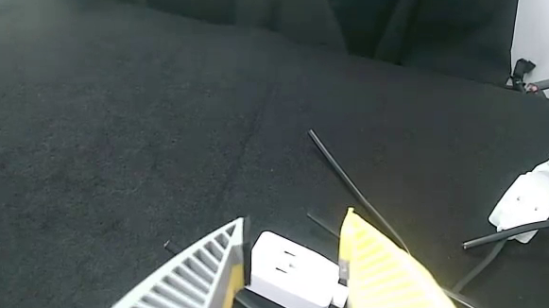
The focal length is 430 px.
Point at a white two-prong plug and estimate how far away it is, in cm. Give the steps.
Pixel: (291, 275)
Edge pixels: (284, 306), (310, 250)
Apparent size = √((310 − 284)² + (306 − 250)²) = 62 px
Physical size ≈ 3.2 cm
Depth = focal length × physical size / apparent size = 430 × 3.2 / 62 = 22.2 cm
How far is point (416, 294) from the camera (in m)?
0.095
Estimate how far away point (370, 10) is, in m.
0.442
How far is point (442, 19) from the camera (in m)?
0.443
